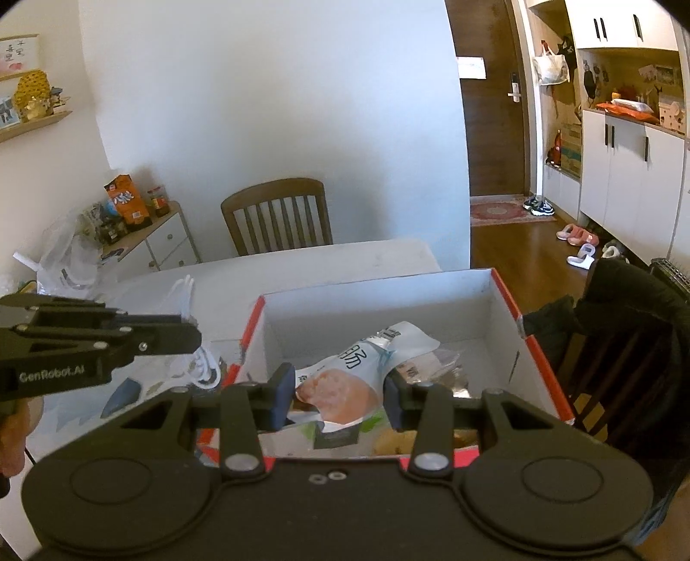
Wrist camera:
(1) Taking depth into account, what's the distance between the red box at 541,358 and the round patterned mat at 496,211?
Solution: approx. 269.2 cm
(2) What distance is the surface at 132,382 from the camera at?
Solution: approx. 44.6 cm
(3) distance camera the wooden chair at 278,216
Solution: approx. 136.9 cm
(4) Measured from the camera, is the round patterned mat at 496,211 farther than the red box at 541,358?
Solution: yes
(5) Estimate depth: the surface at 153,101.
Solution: approx. 106.1 cm
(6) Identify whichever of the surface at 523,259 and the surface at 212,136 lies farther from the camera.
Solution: the surface at 523,259
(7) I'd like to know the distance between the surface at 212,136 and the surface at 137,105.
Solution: approx. 44.6 cm
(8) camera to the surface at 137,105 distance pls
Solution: approx. 106.4 cm
